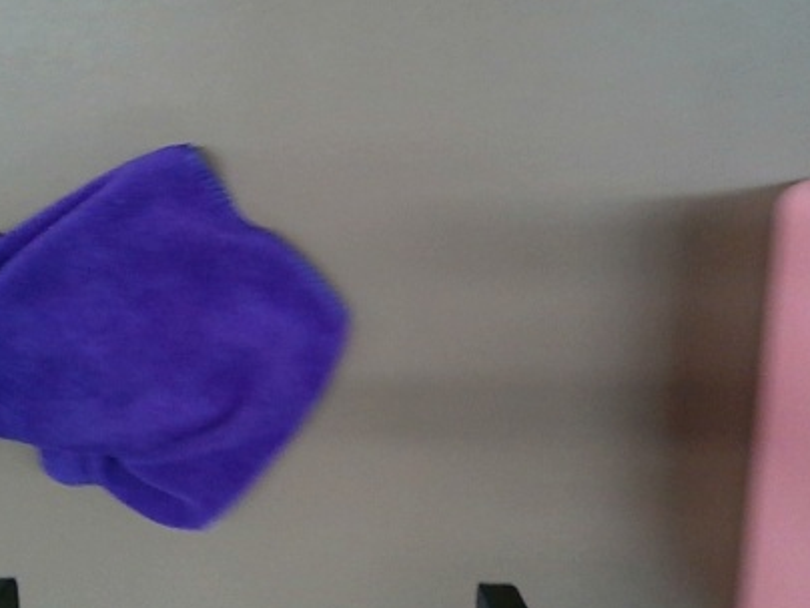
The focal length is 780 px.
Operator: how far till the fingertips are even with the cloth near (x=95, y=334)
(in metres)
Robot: 0.237 metres
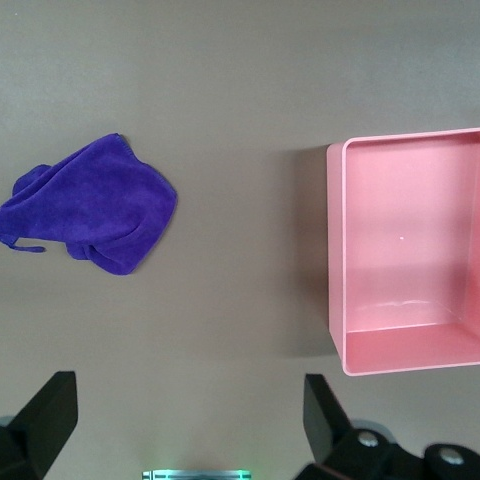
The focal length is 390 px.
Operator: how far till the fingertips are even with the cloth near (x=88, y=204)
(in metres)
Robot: 0.402 metres
